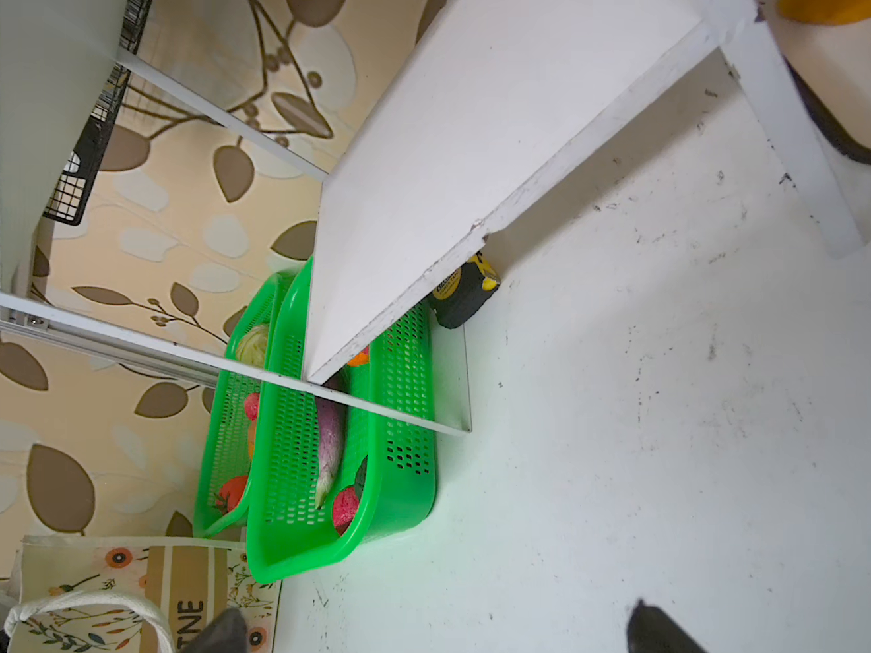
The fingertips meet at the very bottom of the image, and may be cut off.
Input: lateral offset of the tape measure from the end effector's fingertips. Give it in cm.
Output: Right 2.6 centimeters
Input: Robot self-check: advance 60 centimeters in gripper direction; still short of the tape measure?
Output: Nope
